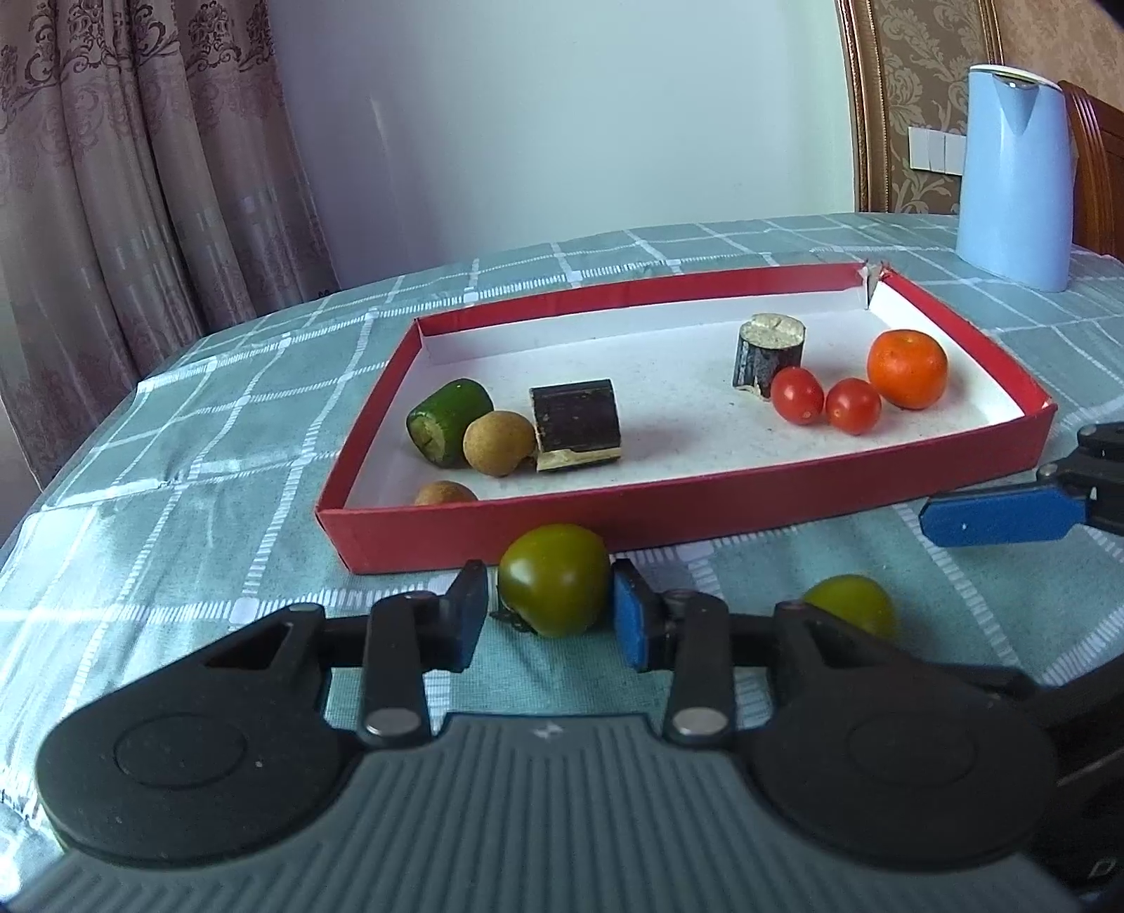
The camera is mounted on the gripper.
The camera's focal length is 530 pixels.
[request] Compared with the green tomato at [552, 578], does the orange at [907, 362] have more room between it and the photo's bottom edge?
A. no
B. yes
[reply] B.
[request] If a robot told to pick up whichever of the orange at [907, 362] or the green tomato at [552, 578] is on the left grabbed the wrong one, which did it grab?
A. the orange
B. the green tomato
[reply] A.
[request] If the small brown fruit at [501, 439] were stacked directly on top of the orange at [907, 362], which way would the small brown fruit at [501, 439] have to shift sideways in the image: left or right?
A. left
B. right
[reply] B.
